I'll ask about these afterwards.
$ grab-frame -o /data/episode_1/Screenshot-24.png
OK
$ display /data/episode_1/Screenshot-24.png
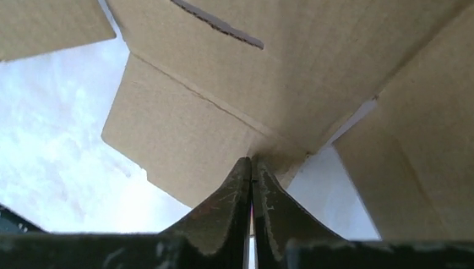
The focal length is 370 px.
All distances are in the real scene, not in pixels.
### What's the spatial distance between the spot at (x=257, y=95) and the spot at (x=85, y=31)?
8.4 cm

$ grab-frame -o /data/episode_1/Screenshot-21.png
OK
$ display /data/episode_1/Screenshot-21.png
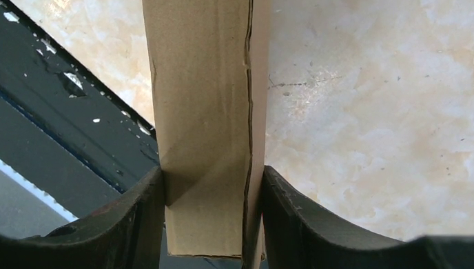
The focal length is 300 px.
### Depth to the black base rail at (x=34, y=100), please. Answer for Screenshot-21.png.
23.3 cm

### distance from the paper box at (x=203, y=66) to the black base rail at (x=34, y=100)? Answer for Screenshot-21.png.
19.2 cm

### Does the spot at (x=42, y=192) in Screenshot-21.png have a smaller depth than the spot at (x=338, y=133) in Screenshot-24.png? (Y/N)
N

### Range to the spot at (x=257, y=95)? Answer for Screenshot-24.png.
13.8 cm

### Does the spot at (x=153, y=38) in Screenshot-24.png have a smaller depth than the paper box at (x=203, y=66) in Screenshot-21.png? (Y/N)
N

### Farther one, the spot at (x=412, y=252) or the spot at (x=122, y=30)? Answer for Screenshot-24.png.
the spot at (x=122, y=30)

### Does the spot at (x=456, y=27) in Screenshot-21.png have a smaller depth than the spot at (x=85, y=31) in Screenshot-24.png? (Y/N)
N

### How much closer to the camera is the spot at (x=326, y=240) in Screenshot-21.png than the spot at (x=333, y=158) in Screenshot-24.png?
7.7 cm

